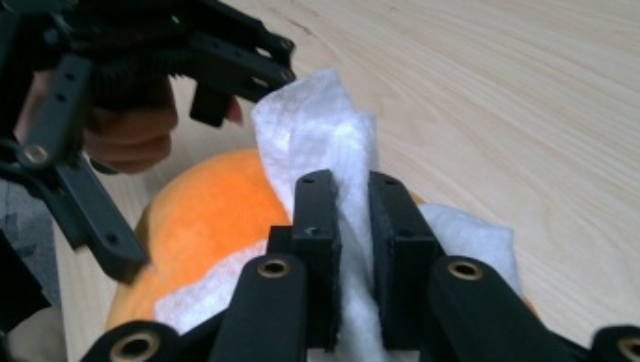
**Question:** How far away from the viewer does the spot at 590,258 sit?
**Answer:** 19.4cm

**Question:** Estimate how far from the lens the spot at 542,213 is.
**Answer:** 21.5cm

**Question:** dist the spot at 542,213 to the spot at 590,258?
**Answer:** 3.1cm

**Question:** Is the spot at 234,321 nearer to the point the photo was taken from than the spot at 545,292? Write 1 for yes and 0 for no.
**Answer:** 1

